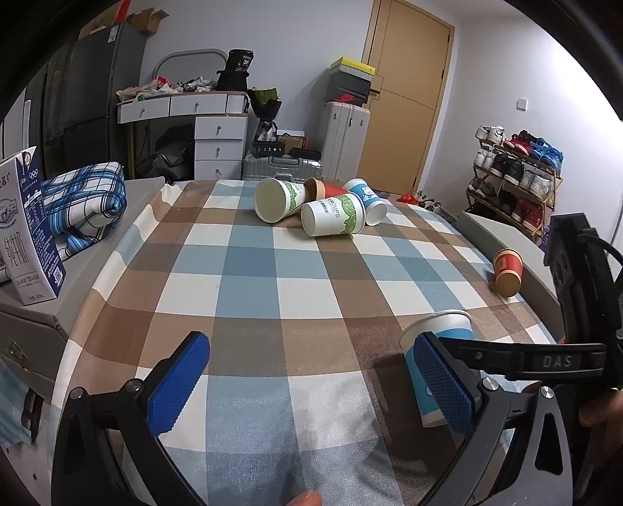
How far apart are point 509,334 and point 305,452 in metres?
0.321

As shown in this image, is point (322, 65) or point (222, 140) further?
point (322, 65)

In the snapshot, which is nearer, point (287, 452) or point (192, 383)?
point (192, 383)

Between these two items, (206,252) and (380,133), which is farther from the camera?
(380,133)

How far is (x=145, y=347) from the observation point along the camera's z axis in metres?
0.162

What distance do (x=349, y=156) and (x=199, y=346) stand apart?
1671mm

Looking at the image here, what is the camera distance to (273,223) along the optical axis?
37.8 centimetres

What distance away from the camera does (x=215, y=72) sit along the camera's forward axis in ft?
4.176

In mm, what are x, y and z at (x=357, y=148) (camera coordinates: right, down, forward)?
(319, -816, 1504)

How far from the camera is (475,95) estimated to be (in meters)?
1.355

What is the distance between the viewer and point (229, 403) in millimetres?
147

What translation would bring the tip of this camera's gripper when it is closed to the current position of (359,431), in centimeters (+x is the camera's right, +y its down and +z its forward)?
(3.6, 8.7, 1.4)

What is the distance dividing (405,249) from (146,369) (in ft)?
1.319

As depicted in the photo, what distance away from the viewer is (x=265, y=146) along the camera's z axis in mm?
1214

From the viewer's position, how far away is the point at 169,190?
38.9 cm

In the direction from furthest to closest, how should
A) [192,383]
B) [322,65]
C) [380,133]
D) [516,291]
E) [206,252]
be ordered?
[380,133] > [322,65] > [516,291] > [206,252] > [192,383]

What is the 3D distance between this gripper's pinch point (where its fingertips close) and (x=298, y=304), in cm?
11.5

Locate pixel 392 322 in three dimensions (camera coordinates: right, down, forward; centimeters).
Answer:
(8.7, 6.1, 24.6)

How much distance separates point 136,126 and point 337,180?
166.2 centimetres

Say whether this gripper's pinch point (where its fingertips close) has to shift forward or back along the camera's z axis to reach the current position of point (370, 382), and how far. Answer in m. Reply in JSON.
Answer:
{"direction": "forward", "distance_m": 0.052}

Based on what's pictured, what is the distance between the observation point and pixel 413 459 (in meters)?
0.124

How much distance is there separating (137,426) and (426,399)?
0.175m

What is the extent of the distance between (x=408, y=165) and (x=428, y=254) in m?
2.119

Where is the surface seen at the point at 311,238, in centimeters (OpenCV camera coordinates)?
(0.0, -4.3, 36.4)

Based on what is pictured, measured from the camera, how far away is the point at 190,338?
9.5 cm

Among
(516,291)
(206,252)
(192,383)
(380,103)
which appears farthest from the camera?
(380,103)

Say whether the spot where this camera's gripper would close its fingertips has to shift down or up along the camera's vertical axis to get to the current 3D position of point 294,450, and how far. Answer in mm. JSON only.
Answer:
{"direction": "down", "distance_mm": 90}
